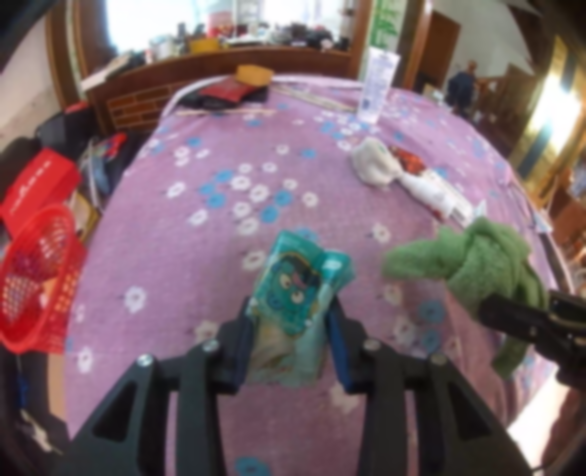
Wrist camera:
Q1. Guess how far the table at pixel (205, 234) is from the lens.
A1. 8.1 inches

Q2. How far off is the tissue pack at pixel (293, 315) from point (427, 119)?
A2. 25.5 inches

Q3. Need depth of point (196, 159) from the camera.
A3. 10.8 inches

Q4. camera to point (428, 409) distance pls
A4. 1.9 inches

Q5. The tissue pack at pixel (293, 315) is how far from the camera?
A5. 4.2 inches

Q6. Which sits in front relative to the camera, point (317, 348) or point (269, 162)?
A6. point (317, 348)

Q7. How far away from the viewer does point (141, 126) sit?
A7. 30.1 inches

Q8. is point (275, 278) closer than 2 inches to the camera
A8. no

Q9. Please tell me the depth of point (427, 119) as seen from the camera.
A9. 18.6 inches

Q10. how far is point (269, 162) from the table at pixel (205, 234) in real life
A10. 5.2 inches

